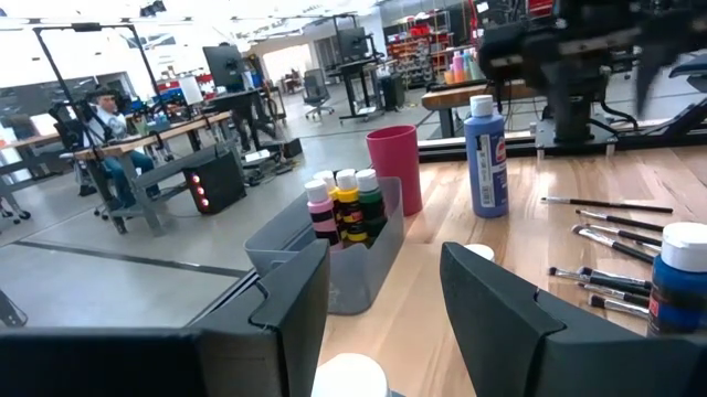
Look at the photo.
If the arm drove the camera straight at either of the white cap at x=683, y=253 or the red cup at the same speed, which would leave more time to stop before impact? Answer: The red cup
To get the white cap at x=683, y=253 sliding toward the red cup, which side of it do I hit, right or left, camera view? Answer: Right
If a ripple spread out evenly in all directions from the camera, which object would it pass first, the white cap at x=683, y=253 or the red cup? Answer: The white cap
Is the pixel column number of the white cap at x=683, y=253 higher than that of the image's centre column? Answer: Yes
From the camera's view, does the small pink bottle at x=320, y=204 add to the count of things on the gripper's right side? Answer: No
